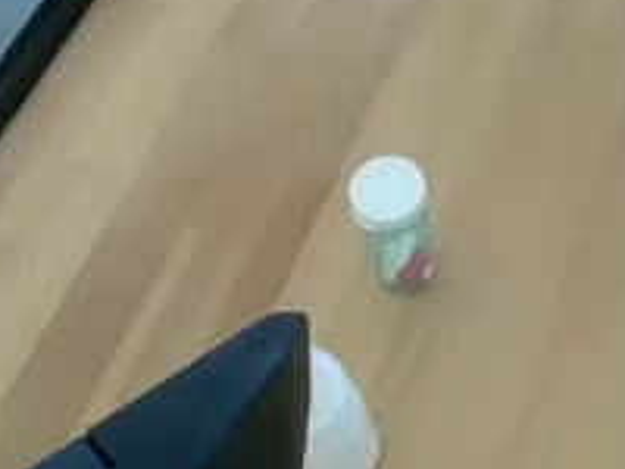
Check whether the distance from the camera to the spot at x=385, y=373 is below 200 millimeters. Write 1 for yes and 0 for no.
0
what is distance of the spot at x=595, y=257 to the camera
383 millimeters.
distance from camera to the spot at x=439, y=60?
446 millimeters.
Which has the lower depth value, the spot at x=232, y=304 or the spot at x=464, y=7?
The spot at x=464, y=7.
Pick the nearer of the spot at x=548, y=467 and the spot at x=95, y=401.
The spot at x=548, y=467.
